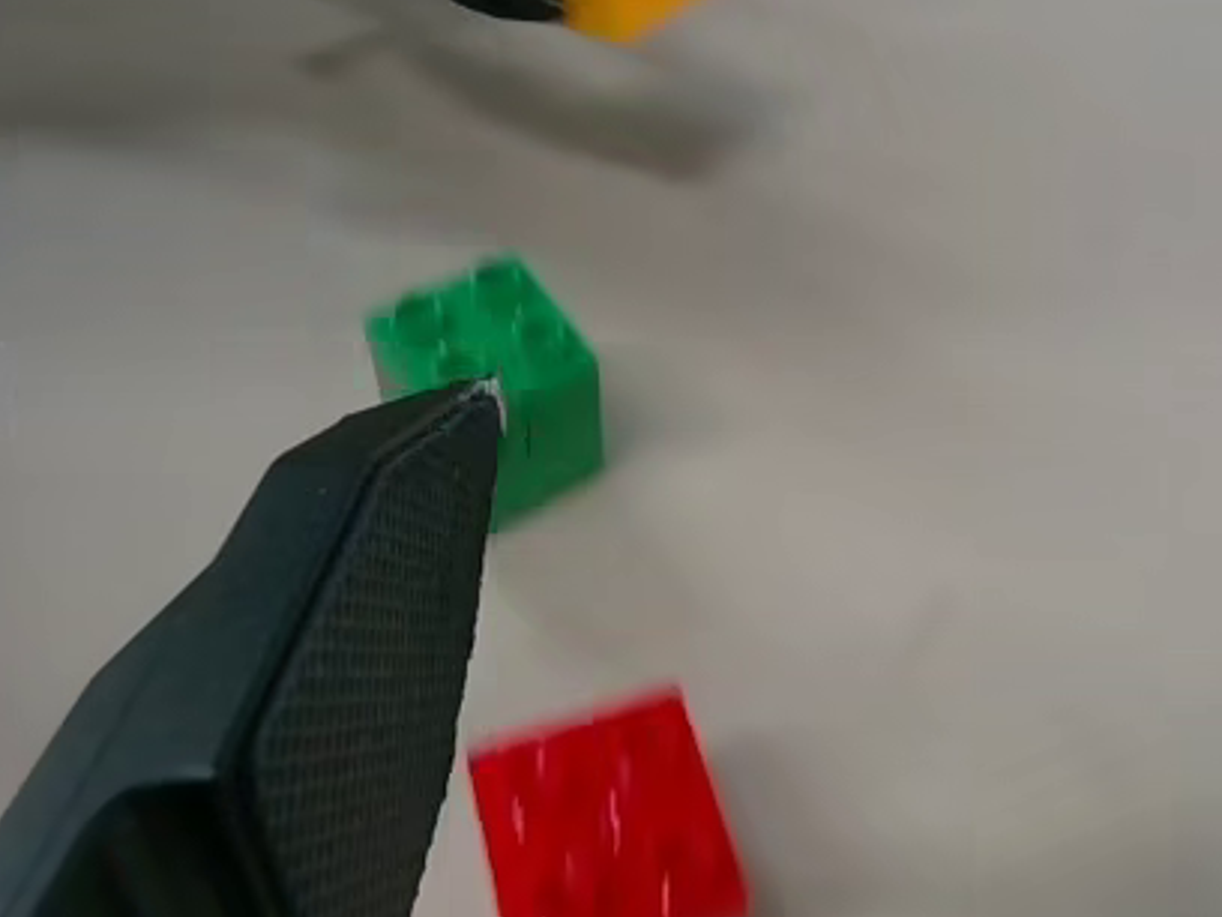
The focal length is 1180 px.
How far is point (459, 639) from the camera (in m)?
0.089
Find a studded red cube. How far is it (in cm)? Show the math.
Location: (609, 840)
Endpoints: (494, 888), (723, 817)
Span in the image = √((723 - 494)² + (888 - 817)²) = 240 px
Physical span ≈ 3.0 cm
Depth = focal length · physical span / span in the image = 1180 · 3.0 / 240 = 14.8 cm
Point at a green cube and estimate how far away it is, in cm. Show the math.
Location: (480, 325)
Endpoints: (425, 289), (571, 483)
Span in the image = √((571 - 425)² + (483 - 289)²) = 243 px
Physical span ≈ 4.5 cm
Depth = focal length · physical span / span in the image = 1180 · 4.5 / 243 = 21.9 cm
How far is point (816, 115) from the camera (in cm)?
30.6
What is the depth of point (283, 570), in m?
0.066
